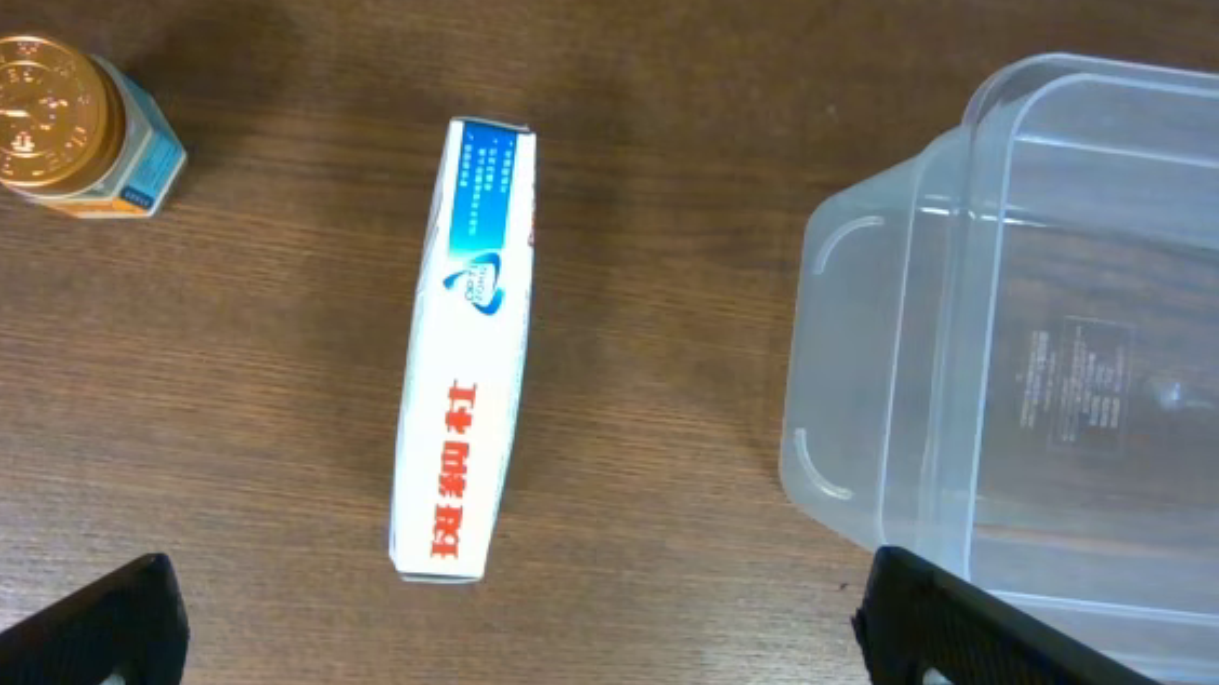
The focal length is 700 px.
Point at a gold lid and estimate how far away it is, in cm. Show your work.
Pixel: (35, 109)
Edges: (3, 182), (69, 49)
Apparent size = sqrt((69 - 3)**2 + (182 - 49)**2) = 148 px
True size ~ 3.7 cm
Distance from the camera = focal length * true size / apparent size = 700 * 3.7 / 148 = 17.5 cm
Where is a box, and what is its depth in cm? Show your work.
Pixel: (467, 346)
Edges: (438, 579), (495, 124)
Apparent size = sqrt((495 - 438)**2 + (579 - 124)**2) = 459 px
True size ~ 12.1 cm
Distance from the camera = focal length * true size / apparent size = 700 * 12.1 / 459 = 18.5 cm
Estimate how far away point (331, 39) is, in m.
0.232
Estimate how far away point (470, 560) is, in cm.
18.7
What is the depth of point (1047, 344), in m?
0.256
